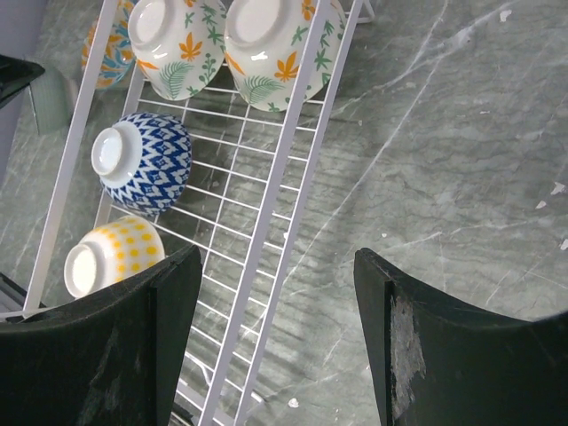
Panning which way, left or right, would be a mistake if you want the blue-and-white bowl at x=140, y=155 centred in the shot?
Right.
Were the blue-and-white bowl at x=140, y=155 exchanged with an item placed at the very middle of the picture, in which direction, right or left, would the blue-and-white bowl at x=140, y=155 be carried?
Right.
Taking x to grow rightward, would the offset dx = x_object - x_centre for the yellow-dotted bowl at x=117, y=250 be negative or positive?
Negative.
